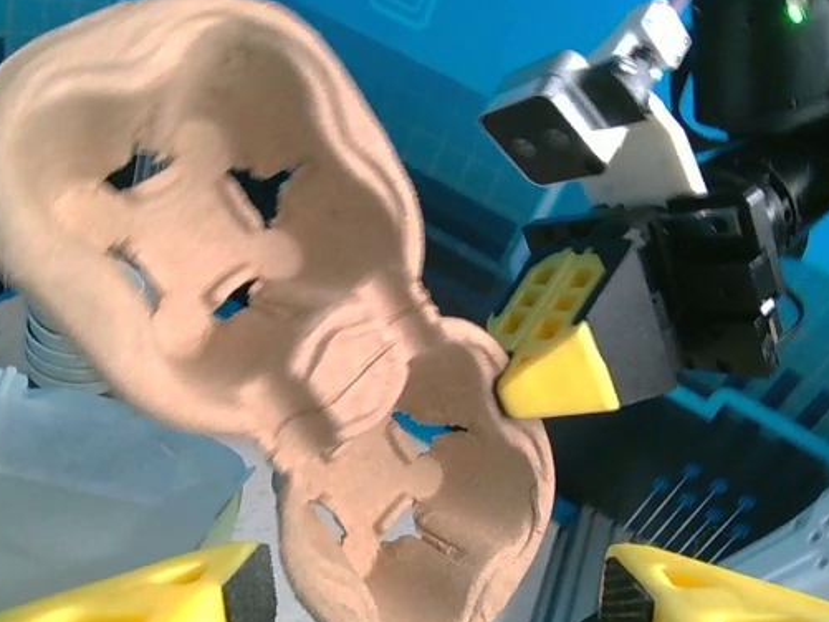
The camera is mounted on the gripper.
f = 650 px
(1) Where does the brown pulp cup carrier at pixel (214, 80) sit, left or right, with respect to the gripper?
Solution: left
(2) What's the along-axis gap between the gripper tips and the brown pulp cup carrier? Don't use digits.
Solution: one hundred twenty-three millimetres
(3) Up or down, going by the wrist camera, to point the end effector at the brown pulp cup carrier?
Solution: up
